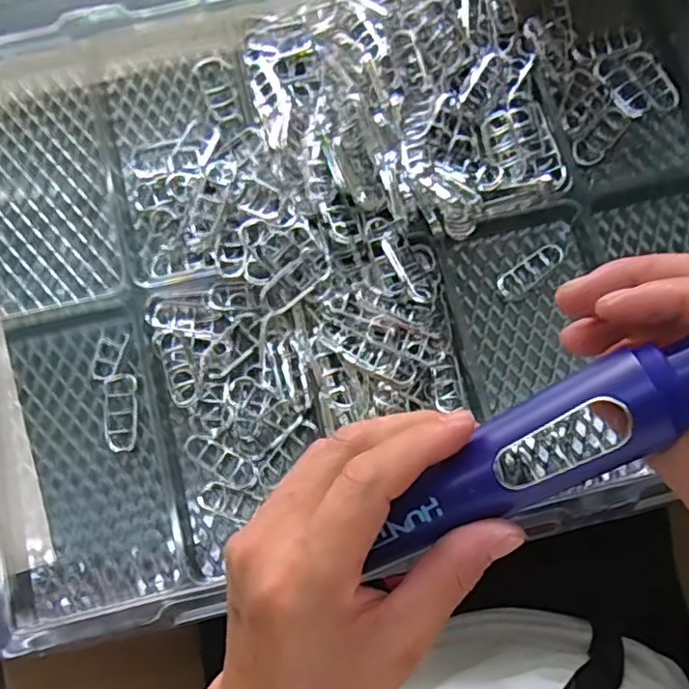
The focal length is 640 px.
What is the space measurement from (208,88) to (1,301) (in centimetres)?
21.7

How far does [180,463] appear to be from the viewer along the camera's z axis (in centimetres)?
41.6

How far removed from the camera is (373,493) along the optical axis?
0.209 meters

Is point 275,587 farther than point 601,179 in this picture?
No

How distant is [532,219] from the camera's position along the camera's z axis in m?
0.479

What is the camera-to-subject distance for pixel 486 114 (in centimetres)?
49.0

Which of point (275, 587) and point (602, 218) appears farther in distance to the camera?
point (602, 218)

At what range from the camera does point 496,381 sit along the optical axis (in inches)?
17.23

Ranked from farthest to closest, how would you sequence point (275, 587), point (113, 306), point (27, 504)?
point (113, 306) > point (27, 504) > point (275, 587)

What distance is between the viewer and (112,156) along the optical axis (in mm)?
503

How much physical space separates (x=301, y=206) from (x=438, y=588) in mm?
292

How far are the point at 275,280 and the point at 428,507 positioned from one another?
0.758 ft

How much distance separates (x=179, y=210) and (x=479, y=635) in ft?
1.250

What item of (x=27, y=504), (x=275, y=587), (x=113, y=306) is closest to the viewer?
(x=275, y=587)

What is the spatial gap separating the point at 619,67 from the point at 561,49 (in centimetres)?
4.7

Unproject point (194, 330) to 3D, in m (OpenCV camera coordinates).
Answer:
(-0.100, -0.005, 0.440)

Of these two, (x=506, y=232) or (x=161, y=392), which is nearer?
(x=161, y=392)

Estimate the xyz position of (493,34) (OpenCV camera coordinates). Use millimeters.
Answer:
(109, -218, 504)

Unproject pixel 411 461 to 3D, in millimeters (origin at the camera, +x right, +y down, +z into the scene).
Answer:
(23, 41, 216)

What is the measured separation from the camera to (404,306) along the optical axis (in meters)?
0.437

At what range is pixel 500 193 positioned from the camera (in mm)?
467

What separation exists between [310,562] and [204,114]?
1.315 ft

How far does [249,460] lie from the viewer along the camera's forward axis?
1.365ft
